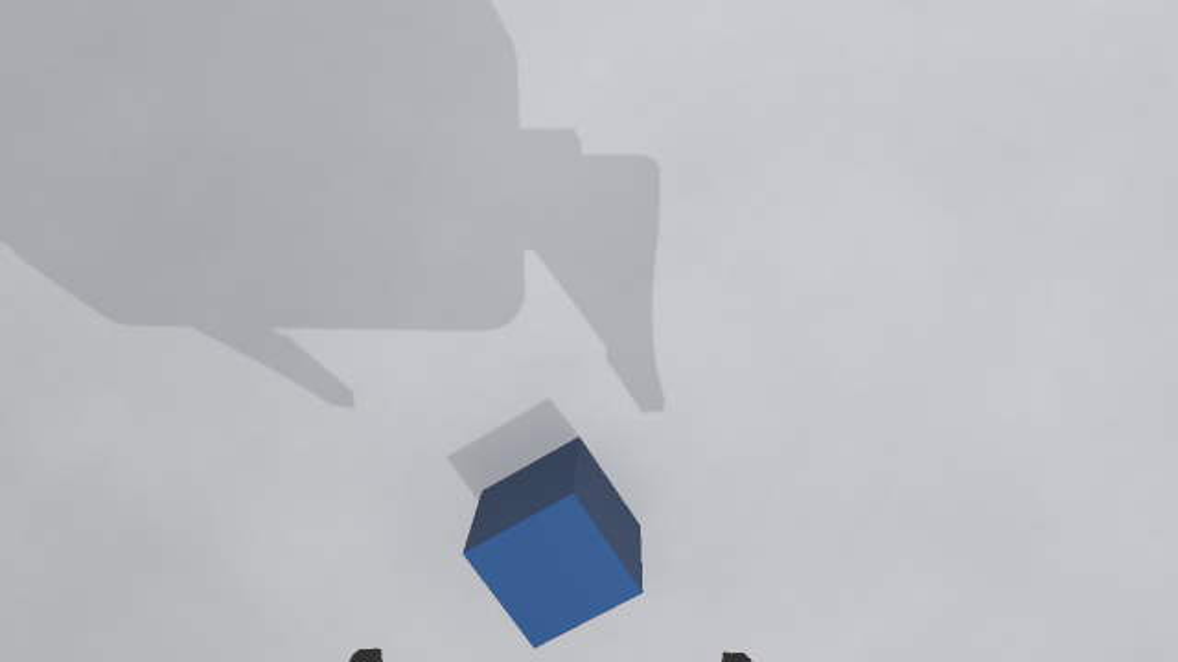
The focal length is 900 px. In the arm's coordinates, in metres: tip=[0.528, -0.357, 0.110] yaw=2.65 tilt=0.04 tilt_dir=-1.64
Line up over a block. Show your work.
Block: pixel (556, 543)
Spot straight below the gripper: (564, 548)
Offset right in the image ≈ -0.001 m
Offset up in the image ≈ 0.002 m
Image right, in the arm's axes = (cos(yaw), sin(yaw)) = (cos(2.65), sin(2.65)) = (-0.882, 0.472)
Image up, in the arm's axes = (-sin(yaw), cos(yaw)) = (-0.472, -0.882)
Move = offset right × image right + offset up × image up = -0.001 × (-0.882, 0.472) + 0.002 × (-0.472, -0.882) = (0.000, -0.002) m
Target = tip + move = (0.528, -0.357) + (0.000, -0.002) = (0.528, -0.359) m
Distance to move = √(0.000² + (-0.002)²) = 0.002 m
Already lined up (within 0.02 m)? 0.002 < 0.02, so yes
